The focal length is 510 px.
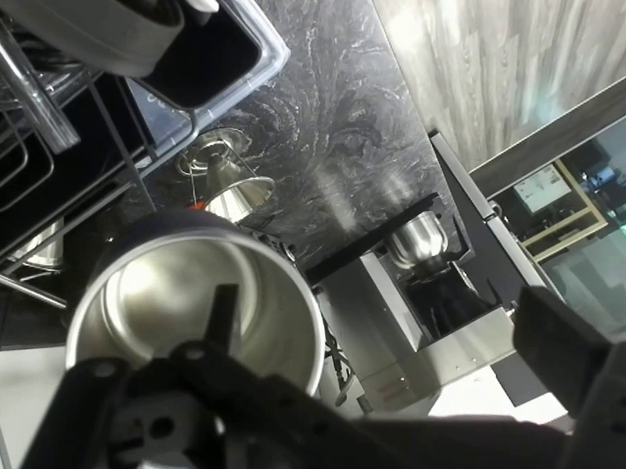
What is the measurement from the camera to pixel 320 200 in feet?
3.36

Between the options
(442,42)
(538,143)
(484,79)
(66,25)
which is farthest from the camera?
(538,143)

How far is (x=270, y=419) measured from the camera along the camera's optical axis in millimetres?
85

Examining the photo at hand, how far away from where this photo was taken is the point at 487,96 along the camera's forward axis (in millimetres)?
3447

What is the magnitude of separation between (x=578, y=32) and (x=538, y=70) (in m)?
0.32

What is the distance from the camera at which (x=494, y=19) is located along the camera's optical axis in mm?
2559

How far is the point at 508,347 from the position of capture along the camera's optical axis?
1.29 m

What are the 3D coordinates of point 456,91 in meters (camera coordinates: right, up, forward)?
(0.863, 0.863, 3.133)

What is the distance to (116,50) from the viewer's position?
0.556ft

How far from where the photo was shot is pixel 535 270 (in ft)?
11.18

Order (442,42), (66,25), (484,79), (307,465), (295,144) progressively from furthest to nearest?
1. (484,79)
2. (442,42)
3. (295,144)
4. (66,25)
5. (307,465)

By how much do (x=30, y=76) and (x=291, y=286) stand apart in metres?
0.12

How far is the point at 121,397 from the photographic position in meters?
0.10

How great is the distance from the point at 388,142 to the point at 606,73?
414.8 cm

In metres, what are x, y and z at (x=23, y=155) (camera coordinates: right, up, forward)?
(-0.210, 0.058, 0.360)

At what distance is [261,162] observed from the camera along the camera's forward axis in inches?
29.93

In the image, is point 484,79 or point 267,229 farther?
point 484,79

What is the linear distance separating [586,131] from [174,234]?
5.44 m

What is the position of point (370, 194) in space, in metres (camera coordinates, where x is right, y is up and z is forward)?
(0.129, 0.090, 1.156)

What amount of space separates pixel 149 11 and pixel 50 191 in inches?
8.69

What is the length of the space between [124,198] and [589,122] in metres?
5.15

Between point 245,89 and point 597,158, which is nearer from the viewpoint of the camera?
point 245,89

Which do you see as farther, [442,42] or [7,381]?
[442,42]
